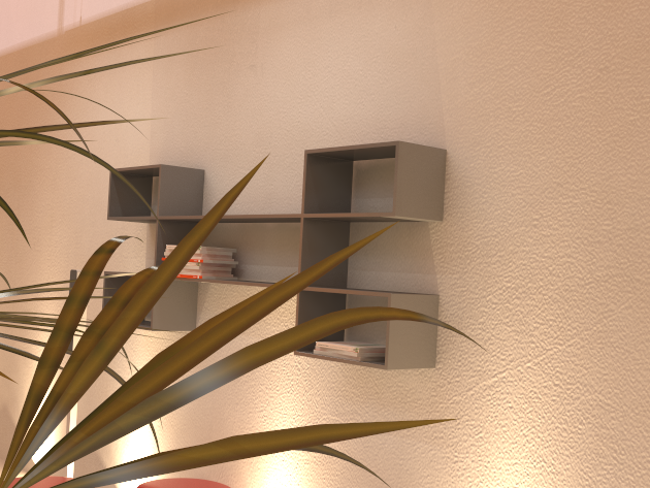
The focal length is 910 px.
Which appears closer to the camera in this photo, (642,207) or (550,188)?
(642,207)

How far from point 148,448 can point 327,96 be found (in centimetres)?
210

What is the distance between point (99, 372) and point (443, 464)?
7.81ft

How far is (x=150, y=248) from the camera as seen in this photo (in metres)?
4.78

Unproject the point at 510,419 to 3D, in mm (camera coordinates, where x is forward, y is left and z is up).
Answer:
(3077, -612, -582)

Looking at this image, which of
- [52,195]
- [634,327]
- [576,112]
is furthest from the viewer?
[52,195]

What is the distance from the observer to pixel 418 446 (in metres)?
3.36

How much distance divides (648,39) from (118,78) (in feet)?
10.4

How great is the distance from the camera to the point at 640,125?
9.20 ft

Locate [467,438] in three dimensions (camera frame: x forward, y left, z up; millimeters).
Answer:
(3200, -492, -675)

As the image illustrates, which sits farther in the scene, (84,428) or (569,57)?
(569,57)

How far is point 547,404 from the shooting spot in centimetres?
298

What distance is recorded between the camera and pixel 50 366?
1115 mm

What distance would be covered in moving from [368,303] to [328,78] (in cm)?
97

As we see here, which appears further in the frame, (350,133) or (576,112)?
(350,133)

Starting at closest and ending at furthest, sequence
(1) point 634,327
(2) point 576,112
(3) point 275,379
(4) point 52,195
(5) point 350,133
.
1. (1) point 634,327
2. (2) point 576,112
3. (5) point 350,133
4. (3) point 275,379
5. (4) point 52,195

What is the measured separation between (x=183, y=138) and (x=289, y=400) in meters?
1.51

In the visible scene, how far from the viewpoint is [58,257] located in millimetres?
5558

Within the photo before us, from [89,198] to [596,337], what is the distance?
132 inches

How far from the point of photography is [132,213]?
4720 millimetres

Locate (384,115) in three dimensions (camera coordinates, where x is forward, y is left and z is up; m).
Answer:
(3.58, -0.23, 0.50)

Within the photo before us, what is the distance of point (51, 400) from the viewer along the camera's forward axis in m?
1.08

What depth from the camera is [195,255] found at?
4053mm
